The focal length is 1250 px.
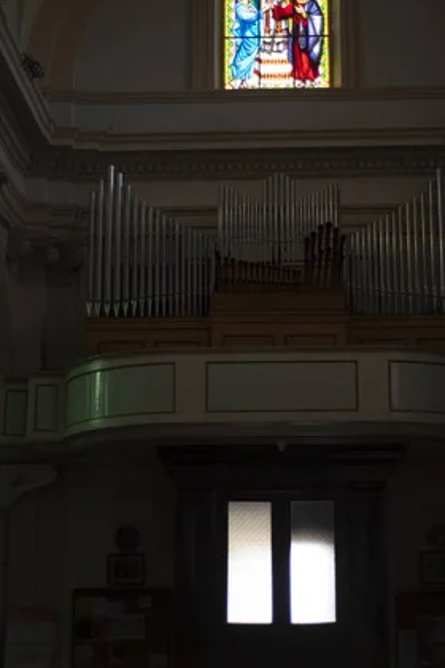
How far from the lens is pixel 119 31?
668 inches

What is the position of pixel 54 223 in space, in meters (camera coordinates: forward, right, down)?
(16.10, -2.16, -1.42)

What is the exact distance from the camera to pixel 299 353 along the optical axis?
42.7 ft

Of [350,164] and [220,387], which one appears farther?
[350,164]

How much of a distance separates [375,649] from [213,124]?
22.9 feet

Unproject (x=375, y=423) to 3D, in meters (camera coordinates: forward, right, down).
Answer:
(12.91, 1.59, 0.93)

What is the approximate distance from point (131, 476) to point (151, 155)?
163 inches

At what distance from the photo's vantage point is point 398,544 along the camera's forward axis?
15.2 metres

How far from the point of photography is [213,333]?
14187 mm

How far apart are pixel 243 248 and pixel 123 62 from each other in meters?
3.46

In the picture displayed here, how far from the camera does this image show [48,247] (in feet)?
52.3

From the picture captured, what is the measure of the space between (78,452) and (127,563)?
5.27 ft

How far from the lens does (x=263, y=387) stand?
12990mm

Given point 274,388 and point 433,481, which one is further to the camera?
point 433,481

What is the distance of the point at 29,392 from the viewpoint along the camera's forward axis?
14550 mm

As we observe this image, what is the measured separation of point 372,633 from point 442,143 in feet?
20.3

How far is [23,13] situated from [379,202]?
5183mm

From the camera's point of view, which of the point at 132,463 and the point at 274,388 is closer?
the point at 274,388

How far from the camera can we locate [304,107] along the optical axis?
16.4m

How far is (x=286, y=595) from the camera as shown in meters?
14.9

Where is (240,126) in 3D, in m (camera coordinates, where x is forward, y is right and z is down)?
(16.36, 0.24, -2.72)
